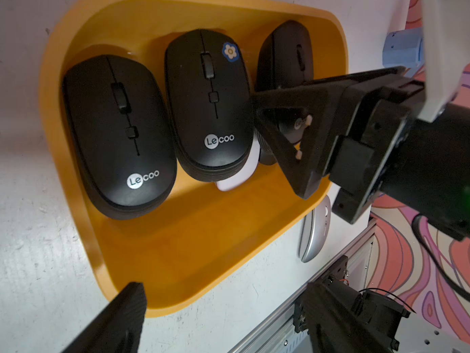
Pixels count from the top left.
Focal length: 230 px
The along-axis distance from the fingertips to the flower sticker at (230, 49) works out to 4.3 inches.
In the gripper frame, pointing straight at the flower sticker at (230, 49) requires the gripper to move up.
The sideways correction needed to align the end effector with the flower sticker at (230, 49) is 0.2 inches right.
